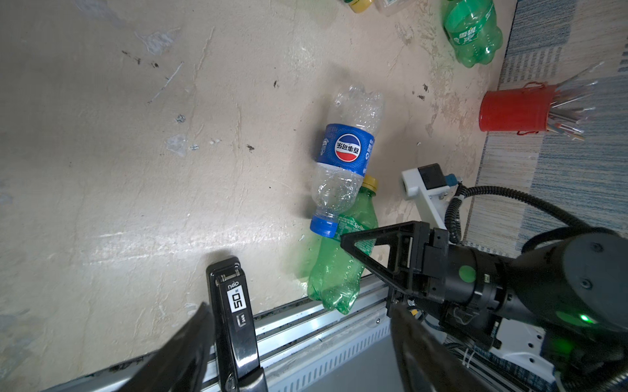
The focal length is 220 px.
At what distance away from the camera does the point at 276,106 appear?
0.738ft

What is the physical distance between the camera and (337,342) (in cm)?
35.6

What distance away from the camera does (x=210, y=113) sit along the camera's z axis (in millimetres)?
191

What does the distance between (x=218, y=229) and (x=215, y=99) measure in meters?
0.113

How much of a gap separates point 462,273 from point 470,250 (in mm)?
31

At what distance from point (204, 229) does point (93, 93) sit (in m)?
0.122

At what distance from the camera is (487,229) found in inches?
24.58

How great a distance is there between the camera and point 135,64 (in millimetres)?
157

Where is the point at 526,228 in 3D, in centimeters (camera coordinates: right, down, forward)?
(58.1, 9.3, 56.4)

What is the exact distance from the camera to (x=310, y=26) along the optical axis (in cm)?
23.0

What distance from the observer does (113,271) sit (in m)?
0.172

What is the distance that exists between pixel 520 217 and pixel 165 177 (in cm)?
79.3

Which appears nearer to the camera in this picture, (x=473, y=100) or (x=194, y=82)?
(x=194, y=82)

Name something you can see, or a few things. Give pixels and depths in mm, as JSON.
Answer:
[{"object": "black stapler", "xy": [234, 305], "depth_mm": 194}, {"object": "blue label", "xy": [346, 153], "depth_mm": 222}]

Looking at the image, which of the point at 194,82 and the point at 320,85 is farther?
the point at 320,85

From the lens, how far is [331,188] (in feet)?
0.754

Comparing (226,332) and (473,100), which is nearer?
(226,332)

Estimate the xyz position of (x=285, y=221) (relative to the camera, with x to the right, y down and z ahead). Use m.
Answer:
(-0.019, 0.035, 0.257)
